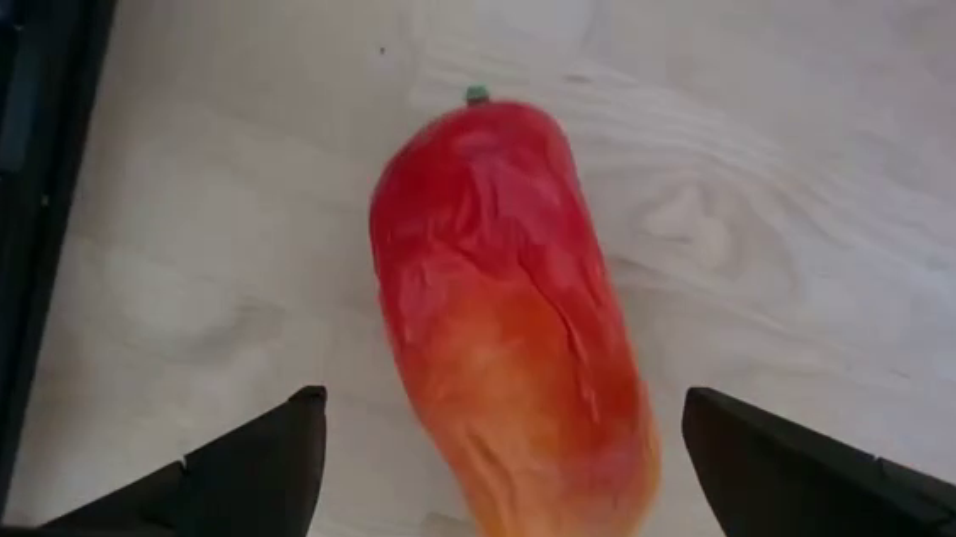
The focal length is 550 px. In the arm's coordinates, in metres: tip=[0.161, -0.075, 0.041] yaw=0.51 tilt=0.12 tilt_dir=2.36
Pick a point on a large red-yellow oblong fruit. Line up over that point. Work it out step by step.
Large red-yellow oblong fruit: at (500, 303)
Going straight down, the gripper lands at: (500, 388)
Error right in the image ≈ 0.000 m
Error up in the image ≈ 0.018 m
Image right, in the arm's axes = (cos(yaw), sin(yaw)) = (cos(0.51), sin(0.51)) = (0.873, 0.488)
Image up, in the arm's axes = (-sin(yaw), cos(yaw)) = (-0.488, 0.873)
Move = error right * image right + error up * image up = 0.000 * (0.873, 0.488) + 0.018 * (-0.488, 0.873) = (-0.009, 0.016) m
Target = tip + move = (0.161, -0.075) + (-0.009, 0.016) = (0.152, -0.059) m
Length of the move = sqrt((-0.009)^2 + 0.016^2) = 0.018 m
Lined up already (within 0.02 m)? 0.018 < 0.02, so yes
